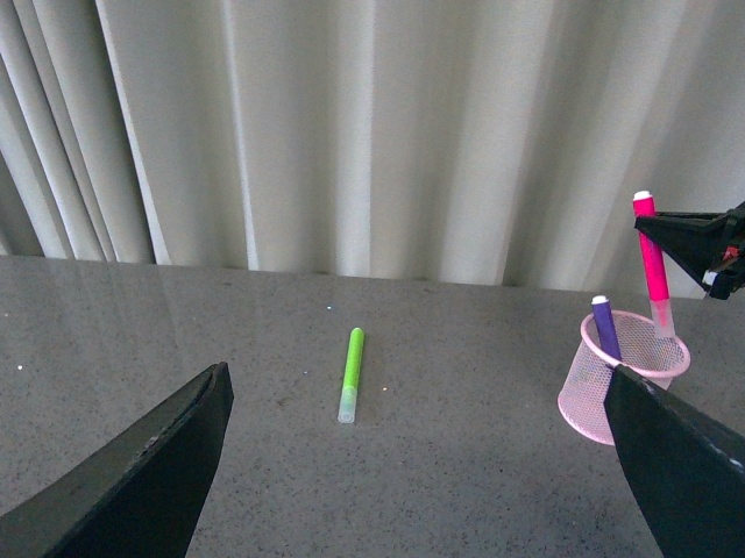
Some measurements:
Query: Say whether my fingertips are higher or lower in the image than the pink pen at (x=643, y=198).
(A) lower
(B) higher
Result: A
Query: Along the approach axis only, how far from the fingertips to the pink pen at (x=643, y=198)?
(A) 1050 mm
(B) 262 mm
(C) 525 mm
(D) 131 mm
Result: B
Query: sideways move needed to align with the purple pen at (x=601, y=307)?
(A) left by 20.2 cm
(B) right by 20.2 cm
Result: B
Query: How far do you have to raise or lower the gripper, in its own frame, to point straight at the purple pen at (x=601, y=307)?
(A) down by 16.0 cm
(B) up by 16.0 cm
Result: A
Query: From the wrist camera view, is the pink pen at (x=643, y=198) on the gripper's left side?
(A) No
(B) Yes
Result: A
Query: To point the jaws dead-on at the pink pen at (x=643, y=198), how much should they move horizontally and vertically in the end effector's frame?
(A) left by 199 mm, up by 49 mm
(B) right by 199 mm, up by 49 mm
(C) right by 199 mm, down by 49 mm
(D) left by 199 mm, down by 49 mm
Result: C
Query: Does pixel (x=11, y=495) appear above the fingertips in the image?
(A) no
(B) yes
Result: A
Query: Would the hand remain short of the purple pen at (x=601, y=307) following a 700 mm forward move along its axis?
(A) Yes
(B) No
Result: B
